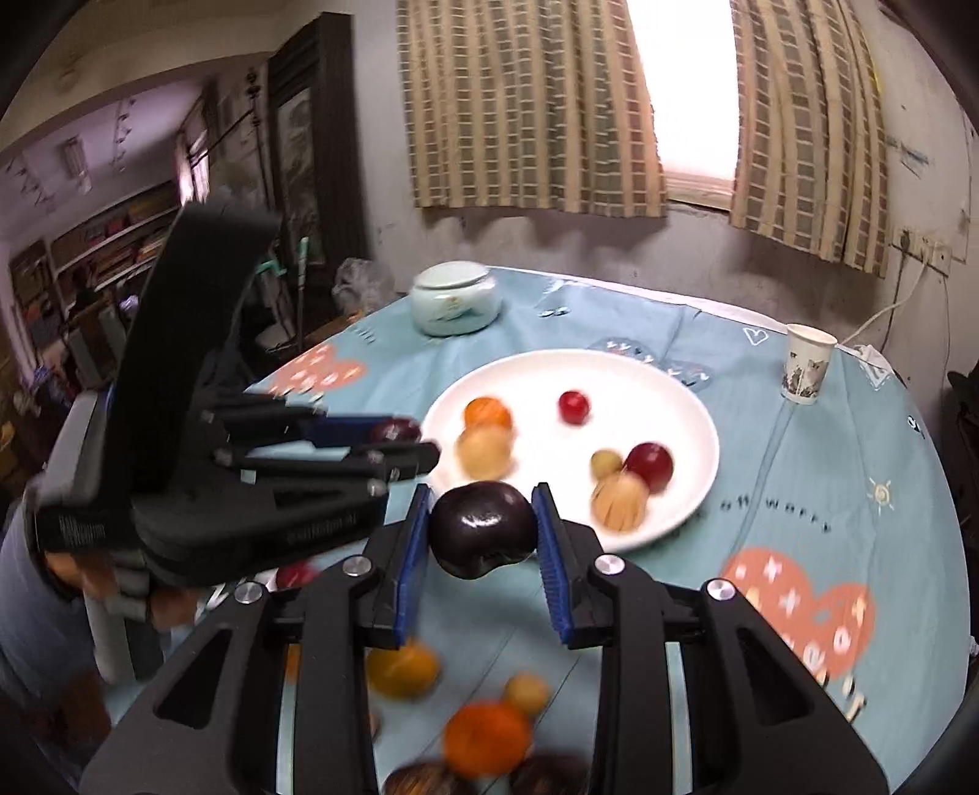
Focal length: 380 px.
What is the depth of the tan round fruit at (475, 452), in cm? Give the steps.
True span ≈ 4.2 cm
Edges: (456, 452), (511, 452)
Span in pixels = 511 - 456 = 55 px
Distance from the camera = focal length × true span / span in pixels = 380 × 4.2 / 55 = 29.0 cm
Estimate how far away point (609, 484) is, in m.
0.24
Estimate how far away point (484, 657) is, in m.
0.19
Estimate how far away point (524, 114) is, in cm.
84.2
